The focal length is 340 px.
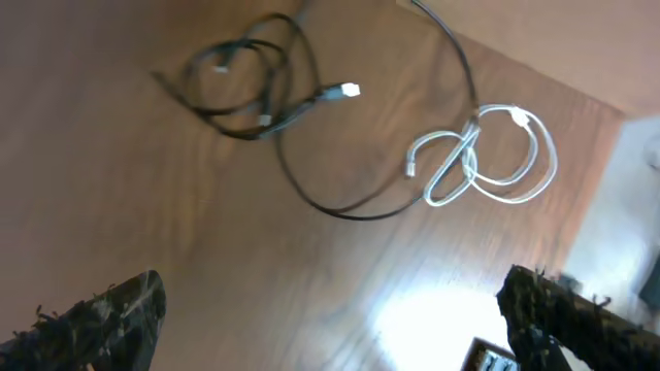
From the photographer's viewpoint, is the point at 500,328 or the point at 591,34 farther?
the point at 500,328

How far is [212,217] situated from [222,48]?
0.691ft

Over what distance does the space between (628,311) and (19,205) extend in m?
0.78

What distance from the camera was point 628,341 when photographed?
0.06 metres

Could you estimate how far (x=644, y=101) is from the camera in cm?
40.1

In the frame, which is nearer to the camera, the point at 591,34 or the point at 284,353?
the point at 591,34

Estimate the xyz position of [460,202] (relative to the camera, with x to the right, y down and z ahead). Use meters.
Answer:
(0.170, 0.024, 0.424)

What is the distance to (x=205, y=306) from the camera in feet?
1.35

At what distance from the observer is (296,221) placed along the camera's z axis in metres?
0.42

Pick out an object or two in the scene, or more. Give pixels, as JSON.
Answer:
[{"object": "cables", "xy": [335, 92]}]

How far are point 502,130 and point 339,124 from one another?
0.21 m

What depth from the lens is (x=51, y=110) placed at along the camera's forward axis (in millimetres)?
408

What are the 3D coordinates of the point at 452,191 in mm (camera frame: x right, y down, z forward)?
(159, 9, 424)

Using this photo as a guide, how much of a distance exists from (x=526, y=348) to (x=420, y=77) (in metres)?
0.39

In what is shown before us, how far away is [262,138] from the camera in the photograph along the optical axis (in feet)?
1.37

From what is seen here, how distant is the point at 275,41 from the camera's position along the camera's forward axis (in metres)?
0.42

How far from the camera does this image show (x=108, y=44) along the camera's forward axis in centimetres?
41.1
